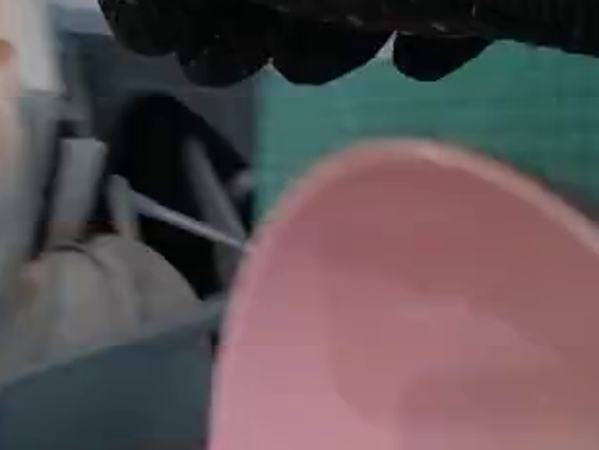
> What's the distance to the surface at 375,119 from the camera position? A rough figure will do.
0.45 m
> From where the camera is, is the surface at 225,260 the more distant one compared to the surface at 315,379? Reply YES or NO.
YES
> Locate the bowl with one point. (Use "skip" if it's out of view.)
479,414
